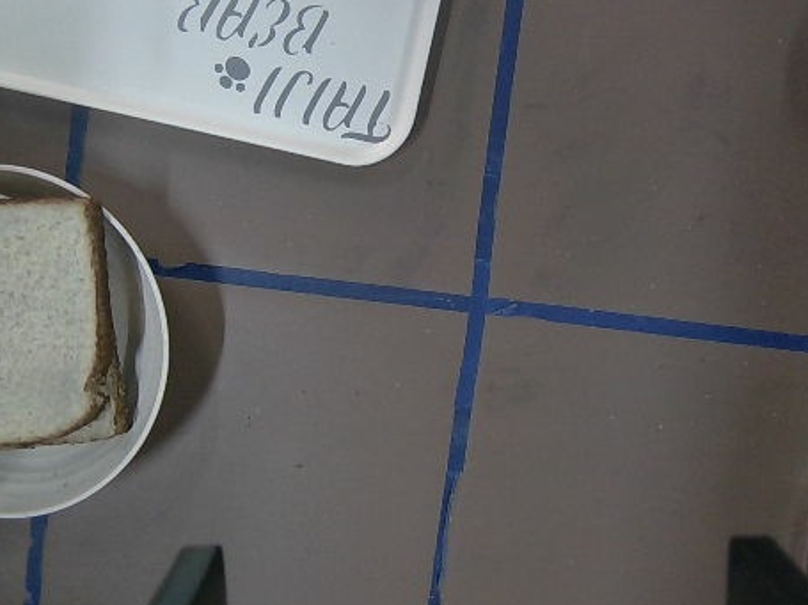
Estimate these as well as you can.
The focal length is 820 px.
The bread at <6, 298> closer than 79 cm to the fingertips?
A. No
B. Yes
B
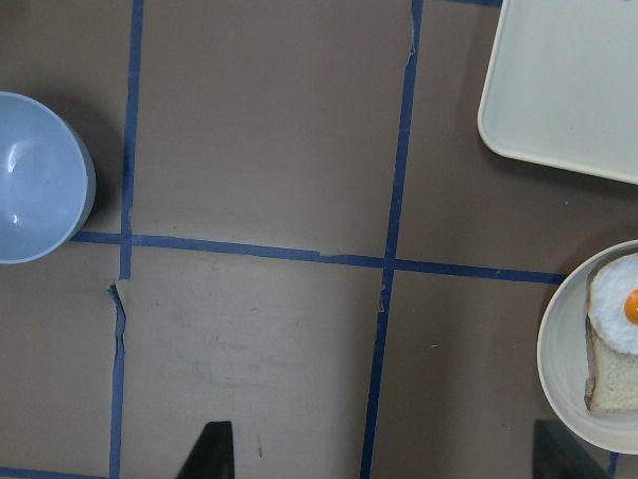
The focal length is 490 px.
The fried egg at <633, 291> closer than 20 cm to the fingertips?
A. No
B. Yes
A
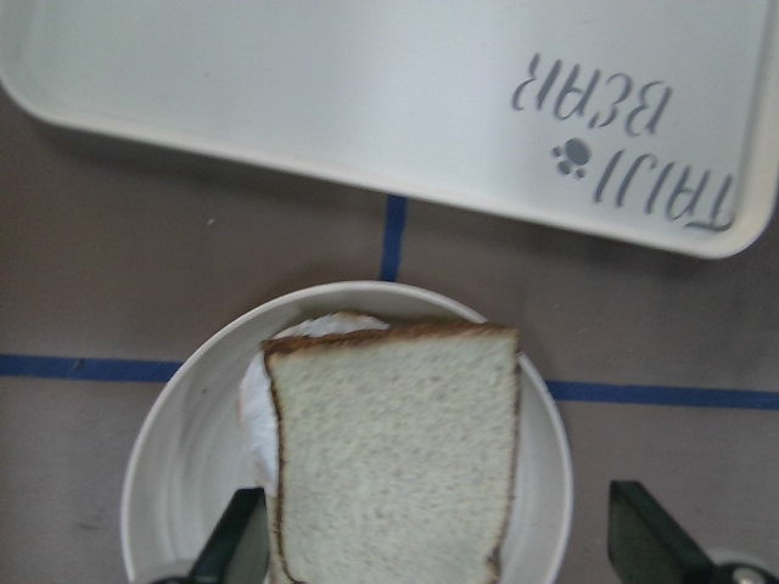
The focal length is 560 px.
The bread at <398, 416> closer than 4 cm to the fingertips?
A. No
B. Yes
A
